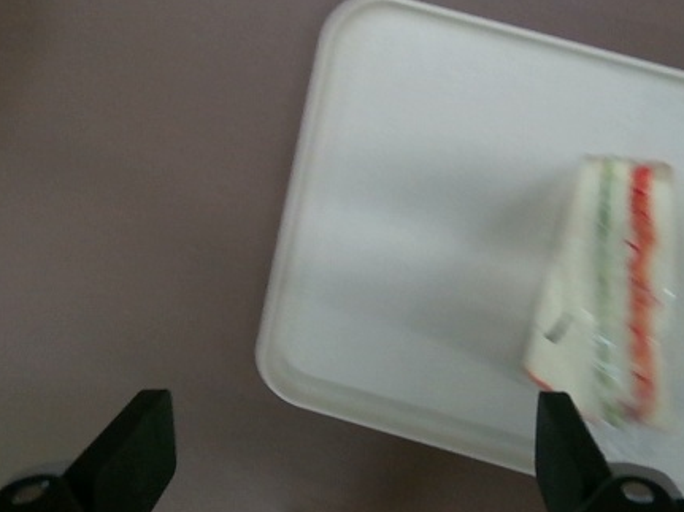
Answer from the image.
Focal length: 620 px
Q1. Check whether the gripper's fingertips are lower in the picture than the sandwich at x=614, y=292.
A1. yes

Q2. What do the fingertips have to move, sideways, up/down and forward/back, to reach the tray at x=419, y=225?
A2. 0.022 metres to the right, then 0.002 metres up, then 0.217 metres forward

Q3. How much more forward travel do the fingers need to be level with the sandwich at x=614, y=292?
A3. 0.170 metres

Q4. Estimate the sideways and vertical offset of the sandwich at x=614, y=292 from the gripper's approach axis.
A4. 0.128 metres to the right, then 0.026 metres down

